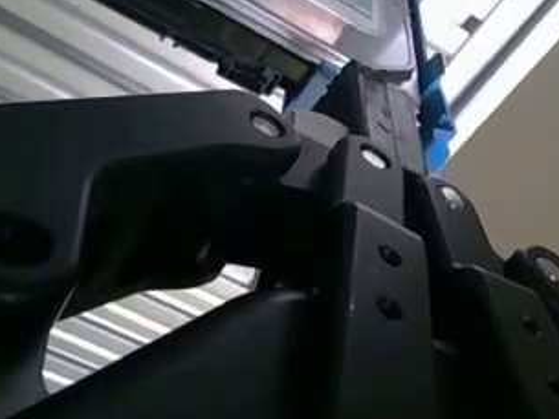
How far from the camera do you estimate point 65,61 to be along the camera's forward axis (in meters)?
0.36

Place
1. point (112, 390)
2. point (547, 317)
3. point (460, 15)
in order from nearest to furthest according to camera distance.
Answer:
1. point (112, 390)
2. point (547, 317)
3. point (460, 15)

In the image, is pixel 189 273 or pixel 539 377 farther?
pixel 189 273

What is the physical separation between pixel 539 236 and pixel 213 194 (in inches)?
60.14

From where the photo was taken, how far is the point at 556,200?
1.46 metres

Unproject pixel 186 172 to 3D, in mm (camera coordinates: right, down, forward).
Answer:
(-12, -5, 100)

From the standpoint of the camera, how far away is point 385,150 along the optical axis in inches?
4.95

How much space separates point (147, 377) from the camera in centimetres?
7.4

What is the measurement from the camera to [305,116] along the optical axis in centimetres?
13.7

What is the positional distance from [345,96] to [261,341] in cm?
8.1

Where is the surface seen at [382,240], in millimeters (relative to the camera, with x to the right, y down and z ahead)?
(14, 4, 97)

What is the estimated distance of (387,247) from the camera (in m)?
0.10

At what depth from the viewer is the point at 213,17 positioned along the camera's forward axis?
17.4 cm

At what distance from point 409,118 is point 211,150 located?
6.2cm

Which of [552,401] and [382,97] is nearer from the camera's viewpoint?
[552,401]

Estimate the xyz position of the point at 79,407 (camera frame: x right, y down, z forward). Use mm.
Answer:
(-18, 17, 68)

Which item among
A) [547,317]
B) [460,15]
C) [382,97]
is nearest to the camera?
[547,317]

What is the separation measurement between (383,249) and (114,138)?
38mm

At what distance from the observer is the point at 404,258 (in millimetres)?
97

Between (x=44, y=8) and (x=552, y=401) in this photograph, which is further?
(x=44, y=8)

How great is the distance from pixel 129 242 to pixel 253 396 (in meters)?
0.03

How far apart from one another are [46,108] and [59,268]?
0.03 meters

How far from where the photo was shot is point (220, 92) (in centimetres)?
11.5
